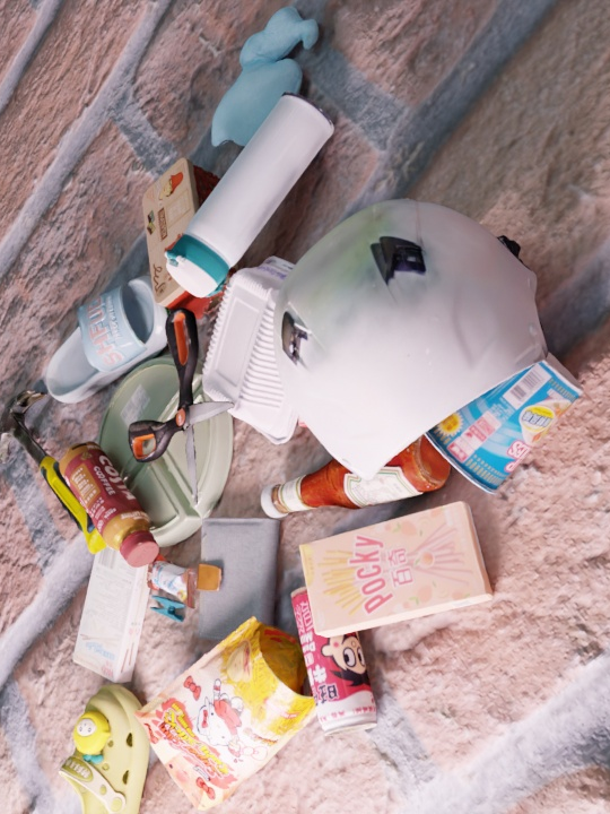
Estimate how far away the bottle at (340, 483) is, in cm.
97.8
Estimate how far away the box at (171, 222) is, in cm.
118.6
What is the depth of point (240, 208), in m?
1.040
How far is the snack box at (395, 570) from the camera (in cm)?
91.5
